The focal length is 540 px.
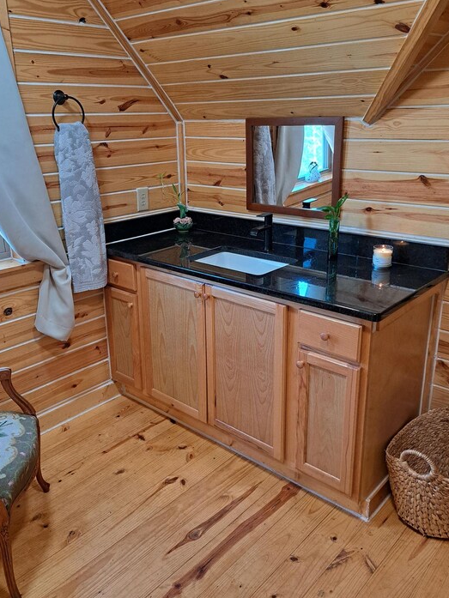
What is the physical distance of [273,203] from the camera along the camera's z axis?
2.65 metres

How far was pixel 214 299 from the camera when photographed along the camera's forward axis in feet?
7.46

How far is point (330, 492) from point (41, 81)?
207cm

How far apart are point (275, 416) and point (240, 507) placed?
38cm

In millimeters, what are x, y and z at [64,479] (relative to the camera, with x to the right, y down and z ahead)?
(-682, 768, 2329)

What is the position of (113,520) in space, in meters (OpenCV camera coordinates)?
(-0.42, 0.85, 2.10)

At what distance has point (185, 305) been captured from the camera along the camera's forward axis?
94.8 inches

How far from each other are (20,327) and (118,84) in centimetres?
124

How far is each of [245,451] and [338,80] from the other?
5.25ft

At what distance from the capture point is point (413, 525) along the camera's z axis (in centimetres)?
202

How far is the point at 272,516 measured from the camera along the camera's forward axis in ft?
6.97

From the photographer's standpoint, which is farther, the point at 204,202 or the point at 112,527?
the point at 204,202

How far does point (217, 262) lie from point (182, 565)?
1.34 metres

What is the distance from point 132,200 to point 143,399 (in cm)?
104

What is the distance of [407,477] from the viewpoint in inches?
77.9

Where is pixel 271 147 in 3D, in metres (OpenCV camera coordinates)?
(0.22, -0.72, 2.56)

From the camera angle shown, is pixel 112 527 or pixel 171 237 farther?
pixel 171 237

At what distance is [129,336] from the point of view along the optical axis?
107 inches

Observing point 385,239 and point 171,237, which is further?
point 171,237

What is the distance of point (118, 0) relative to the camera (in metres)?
2.24

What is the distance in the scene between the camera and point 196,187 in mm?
2980
